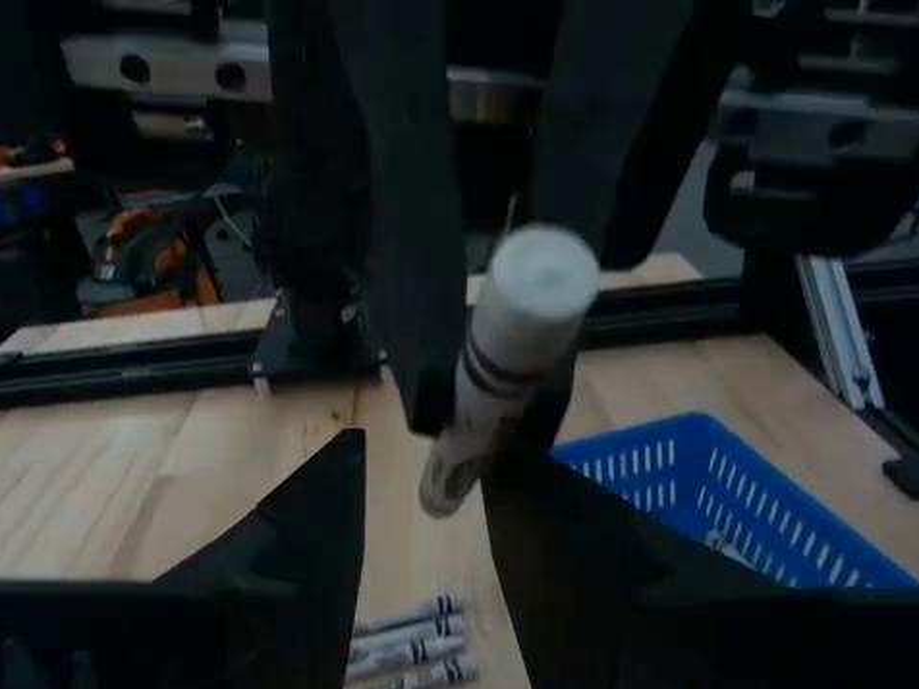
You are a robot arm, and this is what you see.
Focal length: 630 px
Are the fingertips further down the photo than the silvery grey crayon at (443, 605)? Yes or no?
no
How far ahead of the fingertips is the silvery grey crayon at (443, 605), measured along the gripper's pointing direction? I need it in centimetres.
15.2
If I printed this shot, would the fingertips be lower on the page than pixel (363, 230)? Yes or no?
yes
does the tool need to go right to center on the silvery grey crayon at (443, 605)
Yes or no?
yes
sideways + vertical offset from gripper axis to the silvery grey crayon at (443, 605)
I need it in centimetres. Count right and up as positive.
[2.4, -16.8]
